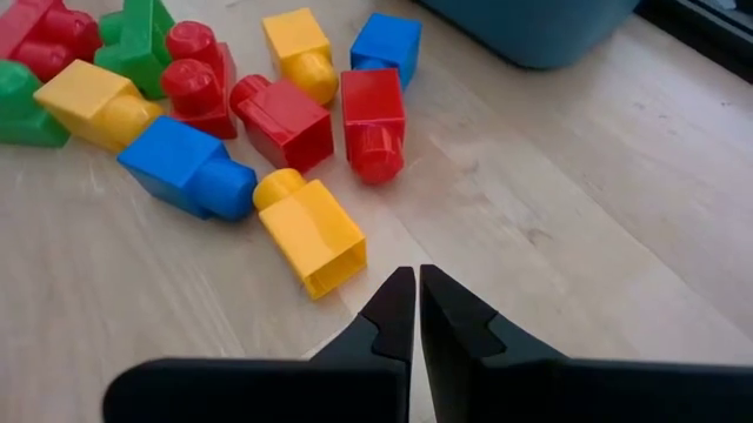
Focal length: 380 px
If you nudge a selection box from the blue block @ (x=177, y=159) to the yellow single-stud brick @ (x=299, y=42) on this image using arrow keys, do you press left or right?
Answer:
Right.
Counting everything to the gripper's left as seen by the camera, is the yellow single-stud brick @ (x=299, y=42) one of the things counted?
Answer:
Yes.
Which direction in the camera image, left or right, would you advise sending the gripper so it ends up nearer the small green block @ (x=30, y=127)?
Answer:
Left.
